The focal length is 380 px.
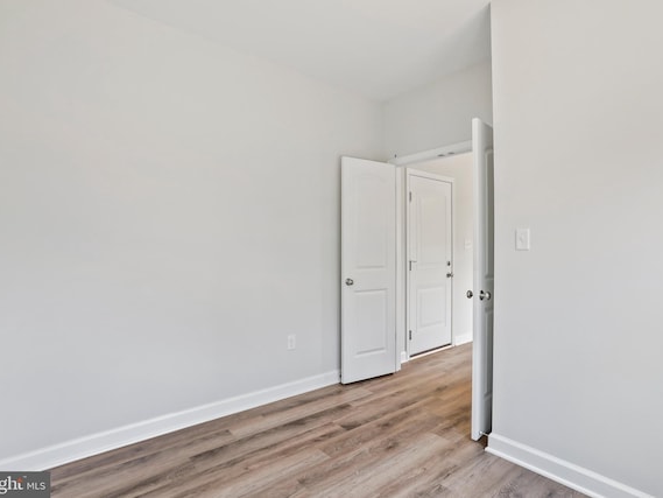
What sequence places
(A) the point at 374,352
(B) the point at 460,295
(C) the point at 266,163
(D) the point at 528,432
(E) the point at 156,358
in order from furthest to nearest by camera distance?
(B) the point at 460,295 → (A) the point at 374,352 → (C) the point at 266,163 → (E) the point at 156,358 → (D) the point at 528,432

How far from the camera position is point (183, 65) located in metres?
2.59

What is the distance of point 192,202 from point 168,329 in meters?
0.87

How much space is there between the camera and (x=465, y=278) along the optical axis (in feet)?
16.2

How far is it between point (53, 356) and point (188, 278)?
83 cm

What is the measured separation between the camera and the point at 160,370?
2.50 meters

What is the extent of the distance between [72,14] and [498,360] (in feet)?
10.4

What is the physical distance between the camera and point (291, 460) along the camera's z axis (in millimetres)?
2153

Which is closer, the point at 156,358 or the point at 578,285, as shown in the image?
the point at 578,285

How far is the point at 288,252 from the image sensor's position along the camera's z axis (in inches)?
122

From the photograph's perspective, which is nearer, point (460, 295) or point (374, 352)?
point (374, 352)

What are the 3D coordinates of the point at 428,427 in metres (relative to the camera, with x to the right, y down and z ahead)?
(0.65, 1.20, 2.51)

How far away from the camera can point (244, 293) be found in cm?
287

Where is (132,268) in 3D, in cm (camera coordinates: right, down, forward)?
(-124, 12, 239)

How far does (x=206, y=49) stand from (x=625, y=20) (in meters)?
2.48

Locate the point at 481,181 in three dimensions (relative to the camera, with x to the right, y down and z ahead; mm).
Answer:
(921, -414, 2278)

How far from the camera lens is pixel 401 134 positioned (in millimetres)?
3633

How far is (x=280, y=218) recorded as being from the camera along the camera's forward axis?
306cm

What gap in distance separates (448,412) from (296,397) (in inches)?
46.8

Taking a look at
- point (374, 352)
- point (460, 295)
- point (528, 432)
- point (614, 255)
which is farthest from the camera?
point (460, 295)

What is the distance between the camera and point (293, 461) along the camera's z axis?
2141 millimetres

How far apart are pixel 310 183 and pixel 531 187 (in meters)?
1.77

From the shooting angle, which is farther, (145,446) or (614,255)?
(145,446)
